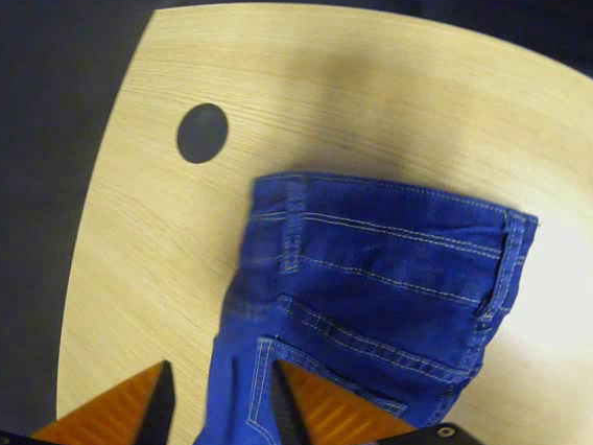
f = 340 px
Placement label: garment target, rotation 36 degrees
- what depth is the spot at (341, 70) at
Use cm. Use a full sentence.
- Looking through the camera, the spot at (341, 70) is about 21.6 cm away.
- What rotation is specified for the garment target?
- 36 degrees
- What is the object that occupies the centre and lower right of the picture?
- It is a blue denim garment, apparently a pair of jeans.
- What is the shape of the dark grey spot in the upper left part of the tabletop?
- Round, slightly oval
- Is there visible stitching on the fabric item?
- Yes, light-coloured stitching is visible on the fabric.
